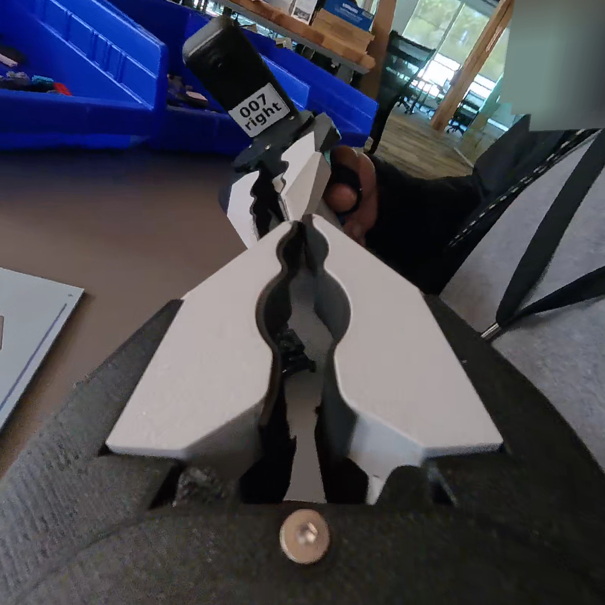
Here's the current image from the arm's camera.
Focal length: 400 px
Estimate the camera's range to the spot at x=352, y=65.
Answer: 149.5 cm
Between the spot at x=476, y=370 and the spot at x=515, y=161, which is further from where the shot was taken?
Answer: the spot at x=515, y=161
What's the distance from my viewpoint to the spot at x=183, y=97?
Answer: 54.7 cm
camera to the spot at x=121, y=106 distance pls
Answer: 32.5 cm
Tell me the distance between the camera and the spot at x=186, y=141.
Answer: 41.2 cm
What distance separates the spot at x=103, y=288 from the spot at x=121, y=106?
Answer: 17.9 cm
I need the actual distance from the spot at x=186, y=141 to the spot at x=352, y=65, not the on-screen one.
Answer: 136.6 cm
Work out how far the spot at x=103, y=288 is from the camera's viewpoint.
Answer: 24.5 cm
